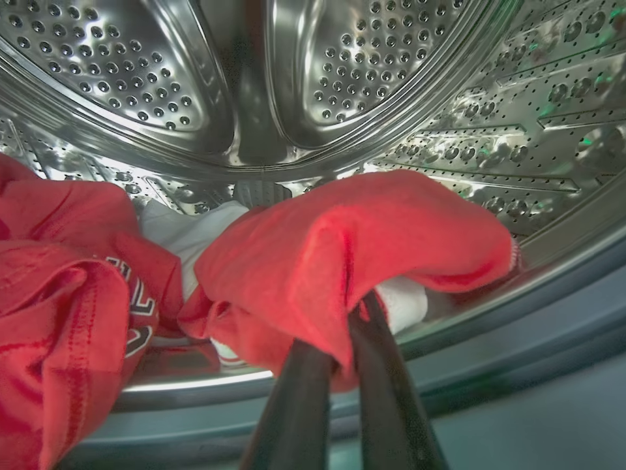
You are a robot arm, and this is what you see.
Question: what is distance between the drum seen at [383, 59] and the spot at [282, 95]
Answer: 11.0 cm

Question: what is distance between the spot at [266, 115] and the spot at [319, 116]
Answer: 5.8 cm

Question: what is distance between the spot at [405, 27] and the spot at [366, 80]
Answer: 6.0 cm

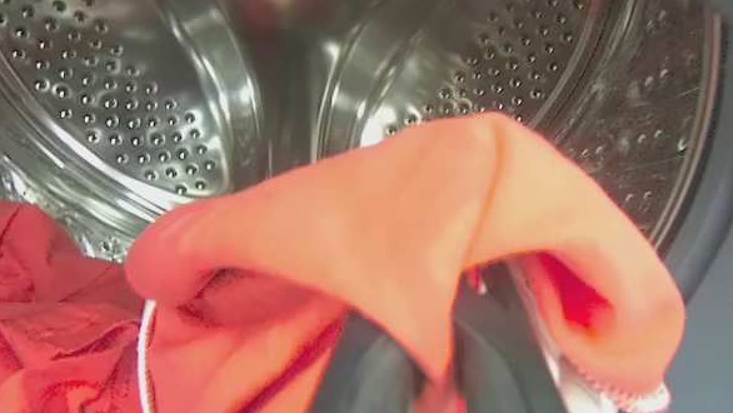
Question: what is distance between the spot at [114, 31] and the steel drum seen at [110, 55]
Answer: 2.0 cm

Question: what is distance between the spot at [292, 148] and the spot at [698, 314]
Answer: 37.2 cm

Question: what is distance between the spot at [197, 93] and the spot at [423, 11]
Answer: 19.0 cm

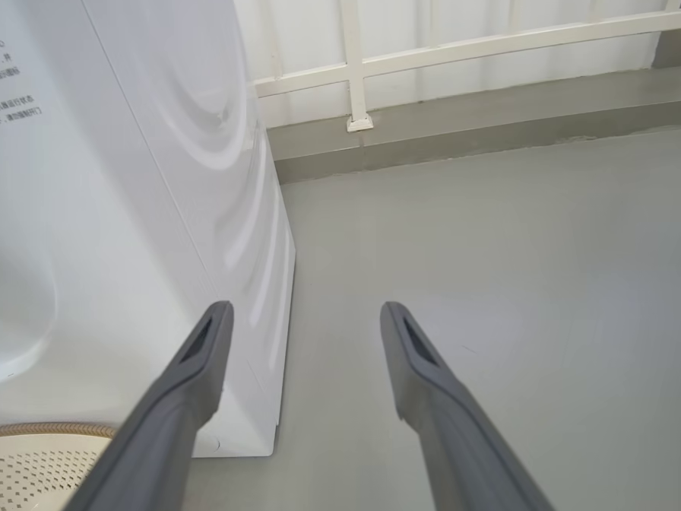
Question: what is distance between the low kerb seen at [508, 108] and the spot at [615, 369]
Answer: 83.2 cm

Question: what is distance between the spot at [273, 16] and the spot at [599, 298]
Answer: 105.4 cm

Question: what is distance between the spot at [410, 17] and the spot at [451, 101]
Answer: 28.8 cm

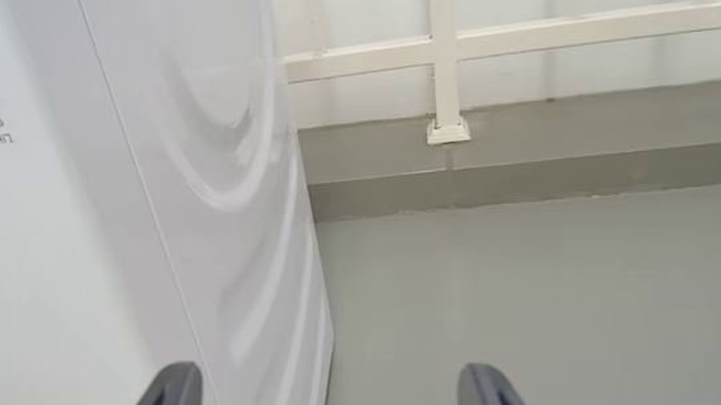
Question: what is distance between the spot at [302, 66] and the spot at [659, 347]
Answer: 79.5 cm

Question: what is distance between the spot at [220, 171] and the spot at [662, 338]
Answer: 62.4 cm

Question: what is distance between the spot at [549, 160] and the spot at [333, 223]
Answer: 38.7 cm

